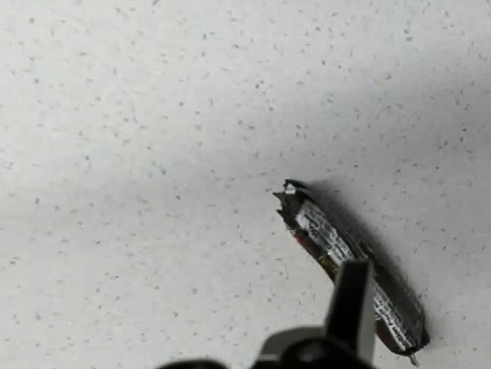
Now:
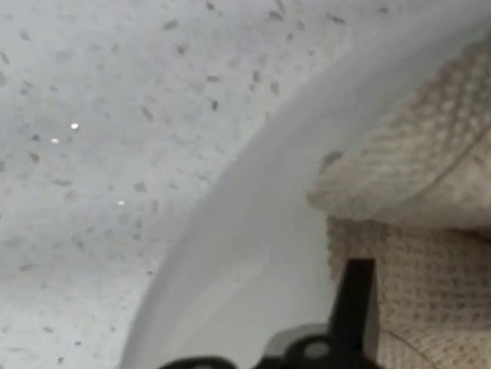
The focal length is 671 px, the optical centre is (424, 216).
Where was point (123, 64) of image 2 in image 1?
out of view
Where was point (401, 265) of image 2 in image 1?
out of view
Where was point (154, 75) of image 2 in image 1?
out of view
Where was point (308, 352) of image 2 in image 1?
on the gripper
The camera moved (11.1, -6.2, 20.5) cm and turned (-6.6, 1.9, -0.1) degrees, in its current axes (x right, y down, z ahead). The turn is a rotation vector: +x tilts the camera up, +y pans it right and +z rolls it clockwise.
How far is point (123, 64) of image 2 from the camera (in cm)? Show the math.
Same point in image 1: out of view, so can't triangulate
Estimated depth: about 17.3 cm
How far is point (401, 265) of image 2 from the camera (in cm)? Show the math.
Same point in image 1: out of view, so can't triangulate
Estimated depth: about 18.0 cm
